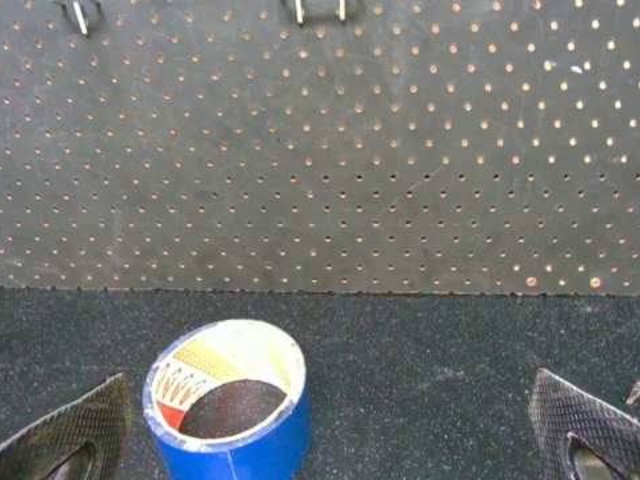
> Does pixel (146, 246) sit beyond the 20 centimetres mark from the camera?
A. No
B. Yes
B.
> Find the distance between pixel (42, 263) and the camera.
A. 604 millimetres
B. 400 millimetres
B.
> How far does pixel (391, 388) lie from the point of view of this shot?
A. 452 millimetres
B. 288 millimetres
B.
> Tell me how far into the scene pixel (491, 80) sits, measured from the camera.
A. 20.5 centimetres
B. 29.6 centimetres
B.
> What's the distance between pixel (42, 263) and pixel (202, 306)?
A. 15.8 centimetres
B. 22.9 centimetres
A.
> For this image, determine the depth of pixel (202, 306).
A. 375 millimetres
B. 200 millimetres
A.
